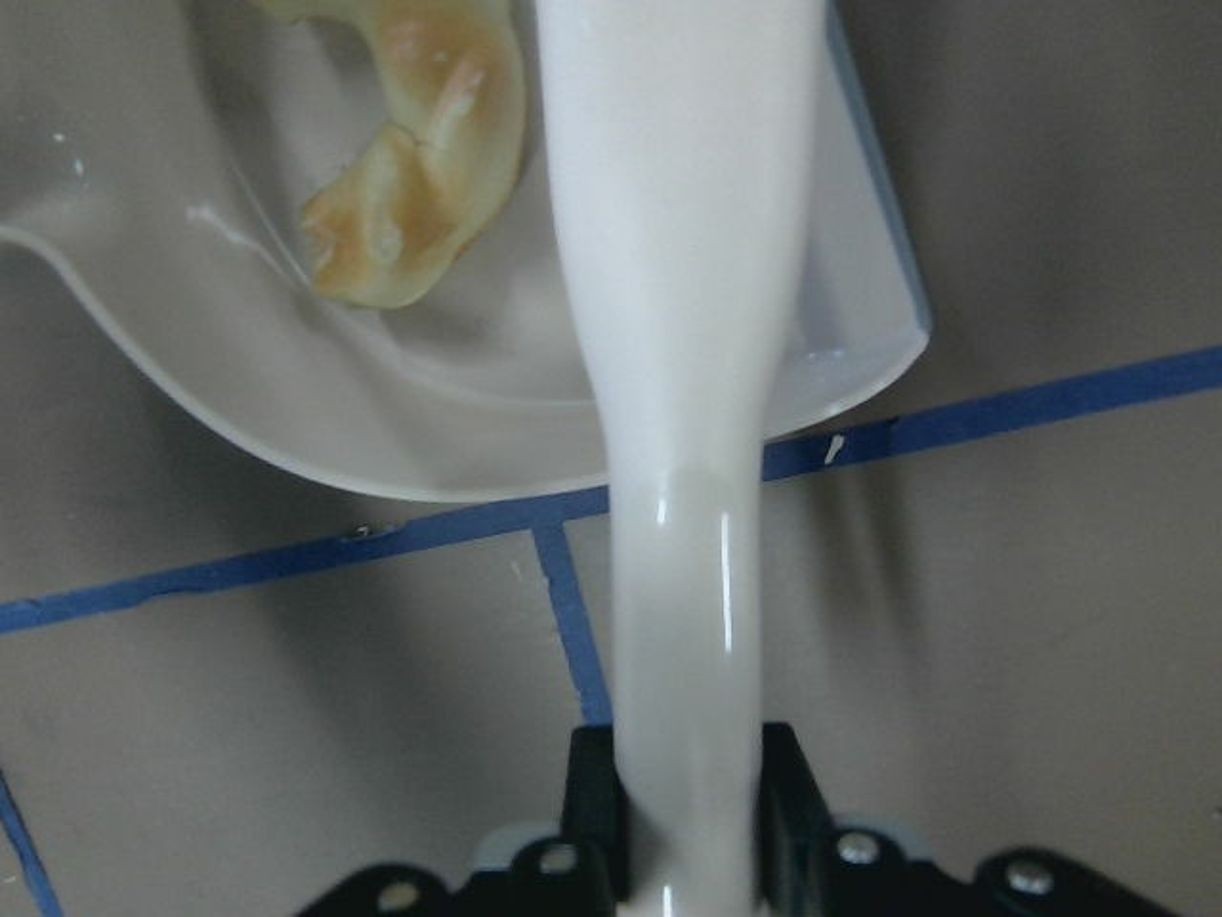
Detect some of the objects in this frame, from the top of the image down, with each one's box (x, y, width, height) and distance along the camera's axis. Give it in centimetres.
1. curved bread roll: [256, 0, 269, 308], 20.8 cm
2. white bowl: [0, 0, 928, 501], 22.7 cm

